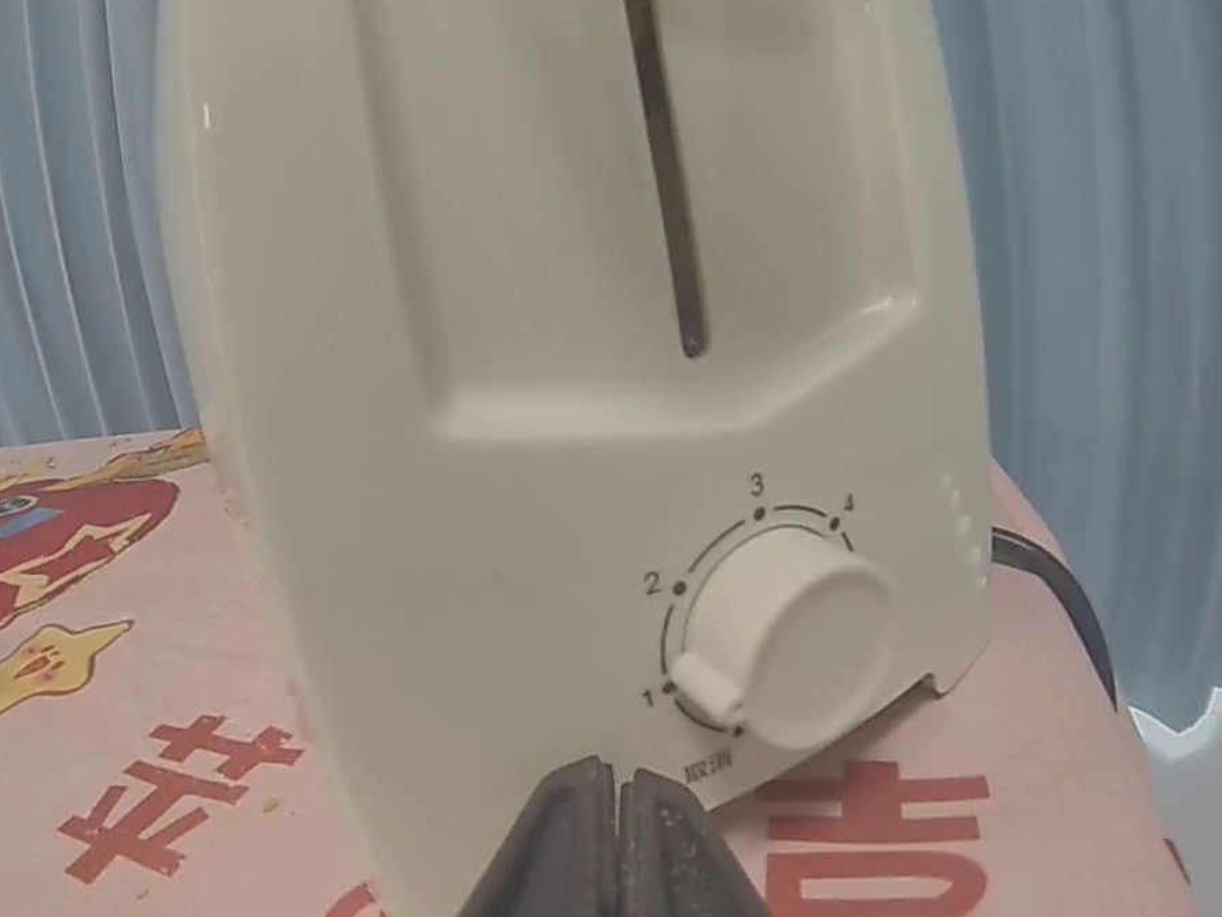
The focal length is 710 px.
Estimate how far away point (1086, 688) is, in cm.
12.3
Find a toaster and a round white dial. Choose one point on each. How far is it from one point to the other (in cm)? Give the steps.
Toaster: pixel (564, 215), depth ≈ 8.1 cm
Round white dial: pixel (784, 648), depth ≈ 8.4 cm
Offset across the image ≈ 5.8 cm
Depth offset = 8.4 − 8.1 = 0.3 cm
Distance = √(offset across the image² + depth offset²) = √(5.8² + 0.3²) = 5.8 cm
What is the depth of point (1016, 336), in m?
0.826
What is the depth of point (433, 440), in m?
0.077
